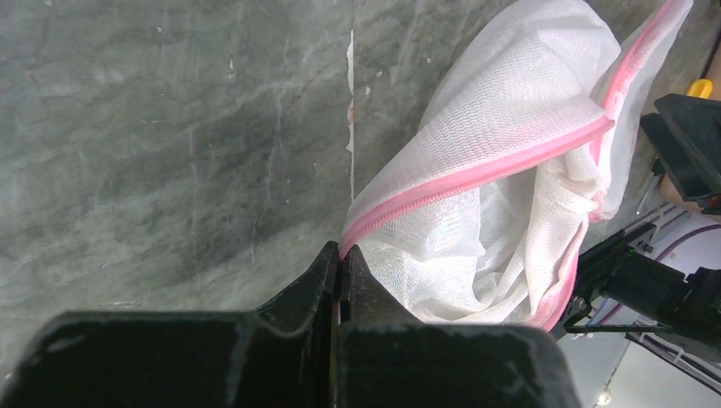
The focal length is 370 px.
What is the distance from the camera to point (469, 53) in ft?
0.543

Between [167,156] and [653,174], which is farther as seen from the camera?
[653,174]

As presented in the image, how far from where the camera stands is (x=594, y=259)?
1.318 feet

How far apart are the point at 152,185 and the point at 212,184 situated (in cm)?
2.0

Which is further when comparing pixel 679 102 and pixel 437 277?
pixel 679 102

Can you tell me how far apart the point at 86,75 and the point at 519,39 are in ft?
0.521

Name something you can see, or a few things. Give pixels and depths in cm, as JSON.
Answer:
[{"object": "laundry bag", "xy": [510, 162], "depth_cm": 12.2}]

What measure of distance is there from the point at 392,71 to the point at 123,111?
10.6 centimetres

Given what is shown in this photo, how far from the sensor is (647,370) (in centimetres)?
78.9

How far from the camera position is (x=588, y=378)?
664 millimetres

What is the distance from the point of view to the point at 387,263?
16.9 cm

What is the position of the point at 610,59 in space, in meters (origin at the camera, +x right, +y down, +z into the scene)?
(0.127, -0.074, 0.184)

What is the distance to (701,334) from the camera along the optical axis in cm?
34.6

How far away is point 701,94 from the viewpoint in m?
0.369

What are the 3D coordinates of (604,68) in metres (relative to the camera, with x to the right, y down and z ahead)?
(0.125, -0.070, 0.185)

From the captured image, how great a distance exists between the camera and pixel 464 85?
15.2 centimetres

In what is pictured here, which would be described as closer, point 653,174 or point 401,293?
point 401,293
